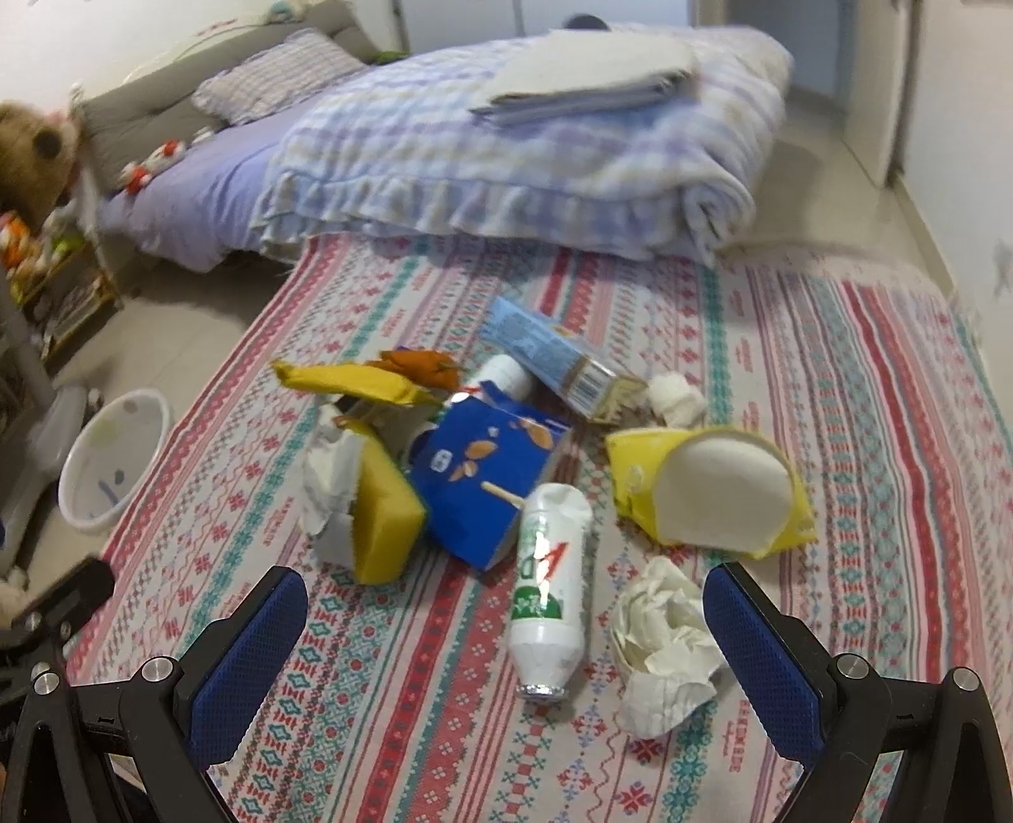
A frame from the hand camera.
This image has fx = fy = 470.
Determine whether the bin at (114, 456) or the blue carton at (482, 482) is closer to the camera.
the blue carton
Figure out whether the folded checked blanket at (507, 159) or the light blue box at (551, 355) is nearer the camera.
the light blue box
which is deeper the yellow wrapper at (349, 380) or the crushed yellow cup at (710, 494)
the yellow wrapper
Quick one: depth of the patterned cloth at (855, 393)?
~30.4 cm
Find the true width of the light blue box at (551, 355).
~3.8 cm
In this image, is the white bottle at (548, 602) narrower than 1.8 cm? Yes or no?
no
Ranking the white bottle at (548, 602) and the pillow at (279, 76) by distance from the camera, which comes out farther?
the pillow
